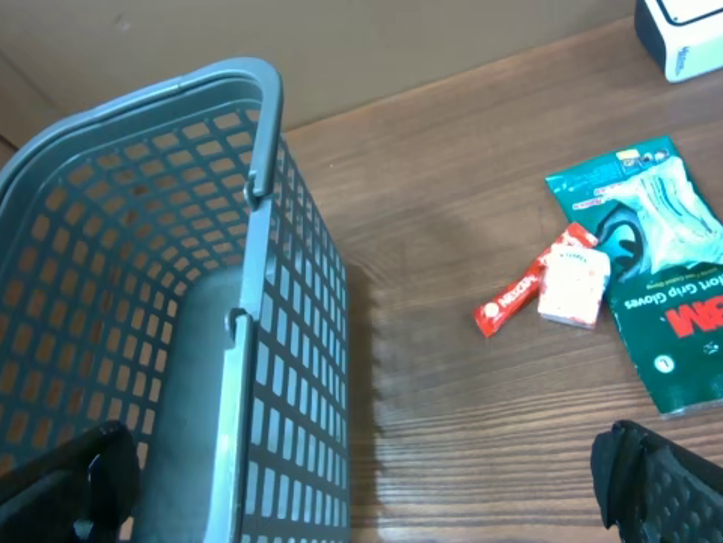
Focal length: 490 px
Prompt: I'd like the distance from the camera to pixel [428, 70].
Response: Approximately 28.9 in.

Prompt: Do you think pixel [536, 506] or pixel [585, 223] is closer to the camera?
Response: Pixel [536, 506].

Prompt: Pixel [708, 376] — depth?
Response: Approximately 16.0 in.

Prompt: Determine whether pixel [136, 359] is located at a distance greater than 9 in from the camera. Yes or no?
Response: Yes.

Prompt: Is pixel [323, 275] out past 30 in from the camera? Yes or no?
Response: No.

Prompt: So how far away from us is pixel [189, 118] in this picture?
Response: Approximately 18.1 in.

